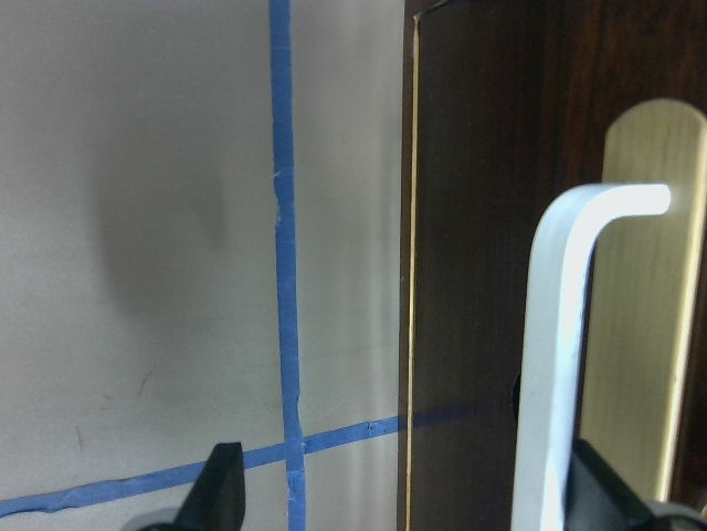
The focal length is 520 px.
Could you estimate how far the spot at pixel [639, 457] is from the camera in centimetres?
14.9 cm or so.

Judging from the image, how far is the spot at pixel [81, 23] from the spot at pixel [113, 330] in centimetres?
Around 13.6 cm.

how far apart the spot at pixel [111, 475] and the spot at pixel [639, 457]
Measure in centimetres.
About 24.2 cm, straight-line.

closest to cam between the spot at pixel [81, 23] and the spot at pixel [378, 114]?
The spot at pixel [81, 23] sits closer.

